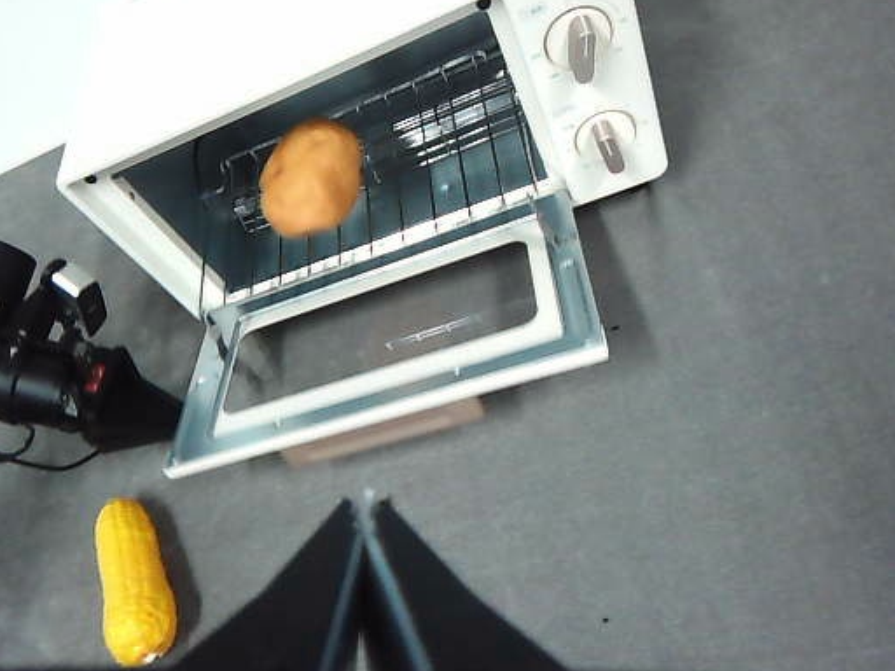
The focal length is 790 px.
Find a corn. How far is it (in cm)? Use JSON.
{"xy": [140, 610], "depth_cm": 50.2}
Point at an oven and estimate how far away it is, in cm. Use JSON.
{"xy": [486, 70], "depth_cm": 59.7}
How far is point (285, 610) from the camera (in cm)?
9.1
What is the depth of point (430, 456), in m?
0.516
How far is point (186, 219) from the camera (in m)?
0.566
